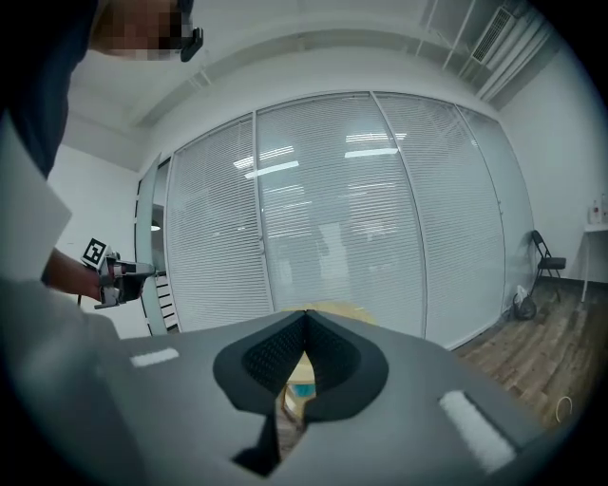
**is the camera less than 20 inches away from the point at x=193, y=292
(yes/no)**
No

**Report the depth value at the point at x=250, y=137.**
Somewhere near 106.7 centimeters.

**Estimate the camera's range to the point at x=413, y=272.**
It's about 84.1 centimeters away.

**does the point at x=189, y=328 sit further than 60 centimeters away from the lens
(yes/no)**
Yes

